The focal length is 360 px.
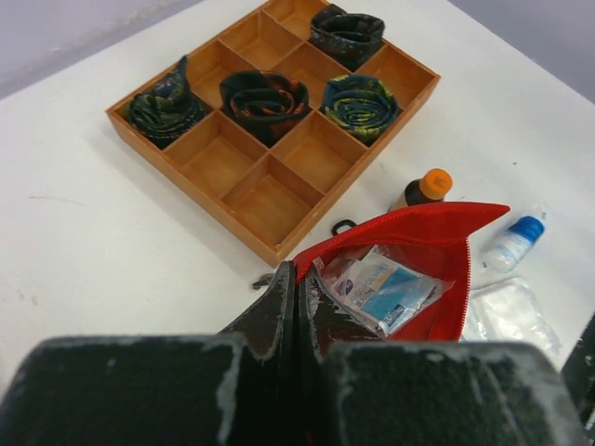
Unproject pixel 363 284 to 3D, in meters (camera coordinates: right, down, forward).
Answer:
(0.036, 0.037, 0.216)

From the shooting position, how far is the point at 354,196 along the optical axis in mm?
456

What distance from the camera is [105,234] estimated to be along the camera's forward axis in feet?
1.307

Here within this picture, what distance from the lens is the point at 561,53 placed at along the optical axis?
2.027 feet

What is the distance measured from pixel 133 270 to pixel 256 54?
348 millimetres

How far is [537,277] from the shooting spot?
441 millimetres

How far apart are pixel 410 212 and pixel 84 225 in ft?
1.230

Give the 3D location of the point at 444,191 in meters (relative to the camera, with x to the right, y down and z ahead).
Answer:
(0.141, -0.030, 0.360)

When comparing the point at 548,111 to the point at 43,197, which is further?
the point at 548,111

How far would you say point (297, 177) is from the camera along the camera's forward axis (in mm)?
409

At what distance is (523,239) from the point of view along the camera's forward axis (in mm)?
426

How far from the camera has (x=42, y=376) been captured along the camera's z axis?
0.032 m

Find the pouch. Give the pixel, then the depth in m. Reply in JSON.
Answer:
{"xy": [446, 246], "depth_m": 0.205}

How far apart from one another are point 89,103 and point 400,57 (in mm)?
422

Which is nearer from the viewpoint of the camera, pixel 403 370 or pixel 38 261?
pixel 403 370

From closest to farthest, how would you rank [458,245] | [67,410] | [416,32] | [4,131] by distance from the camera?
[67,410] < [458,245] < [4,131] < [416,32]

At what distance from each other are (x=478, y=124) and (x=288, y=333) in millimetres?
544

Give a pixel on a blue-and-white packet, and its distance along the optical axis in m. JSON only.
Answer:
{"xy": [386, 290], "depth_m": 0.214}

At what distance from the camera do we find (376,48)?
19.41 inches
